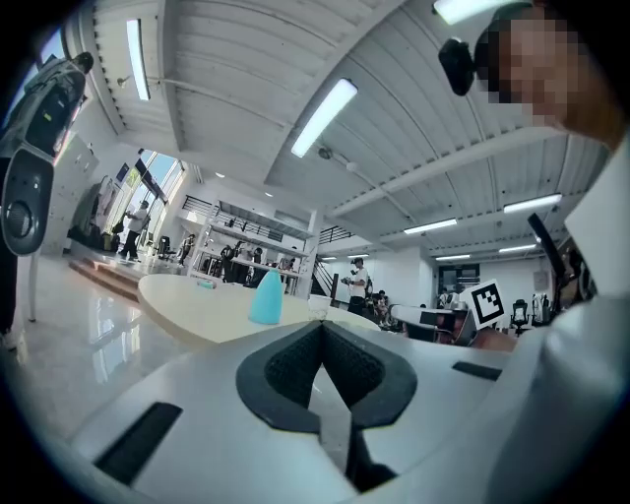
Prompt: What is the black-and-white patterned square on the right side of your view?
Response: It is a printed square marker, like the fiducial tags used for tracking.

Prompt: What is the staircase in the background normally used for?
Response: It is used for walking up or down between different levels of a building.

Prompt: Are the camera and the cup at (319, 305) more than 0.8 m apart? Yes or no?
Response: No.

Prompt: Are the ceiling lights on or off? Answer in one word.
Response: On

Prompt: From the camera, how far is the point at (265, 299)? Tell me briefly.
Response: 0.34 m.

